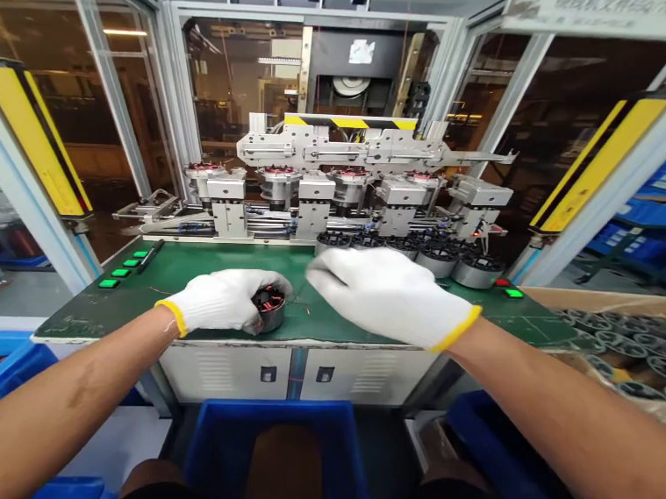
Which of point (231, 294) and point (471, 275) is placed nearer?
point (231, 294)

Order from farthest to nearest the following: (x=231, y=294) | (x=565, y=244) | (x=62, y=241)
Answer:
(x=565, y=244), (x=62, y=241), (x=231, y=294)

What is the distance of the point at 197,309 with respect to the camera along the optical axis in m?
0.251

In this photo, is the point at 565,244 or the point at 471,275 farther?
the point at 565,244

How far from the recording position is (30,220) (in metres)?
0.377

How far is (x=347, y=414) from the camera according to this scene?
93.5 centimetres

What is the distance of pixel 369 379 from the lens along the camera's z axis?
0.872 m

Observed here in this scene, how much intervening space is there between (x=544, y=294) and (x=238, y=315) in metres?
0.640

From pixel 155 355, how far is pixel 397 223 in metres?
0.448

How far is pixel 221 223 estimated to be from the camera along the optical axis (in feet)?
1.599

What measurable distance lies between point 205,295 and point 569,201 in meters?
0.573

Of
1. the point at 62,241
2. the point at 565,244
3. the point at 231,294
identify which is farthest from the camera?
the point at 565,244

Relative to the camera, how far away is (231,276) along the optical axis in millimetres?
284

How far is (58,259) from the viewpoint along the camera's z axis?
0.439 meters

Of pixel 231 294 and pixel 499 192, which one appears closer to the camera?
pixel 231 294

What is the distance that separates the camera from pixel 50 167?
33.1 centimetres

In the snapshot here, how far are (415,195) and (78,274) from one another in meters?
0.655

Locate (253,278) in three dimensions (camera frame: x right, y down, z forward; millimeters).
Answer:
(-91, 43, 303)

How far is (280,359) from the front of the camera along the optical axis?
29.66 inches

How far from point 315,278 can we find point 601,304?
27.91 inches

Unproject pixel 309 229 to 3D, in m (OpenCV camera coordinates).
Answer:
(-0.047, -0.050, 0.523)

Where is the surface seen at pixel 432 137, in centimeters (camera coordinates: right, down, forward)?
(23.7, -36.2, 69.7)

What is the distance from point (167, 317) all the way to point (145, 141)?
3369 millimetres
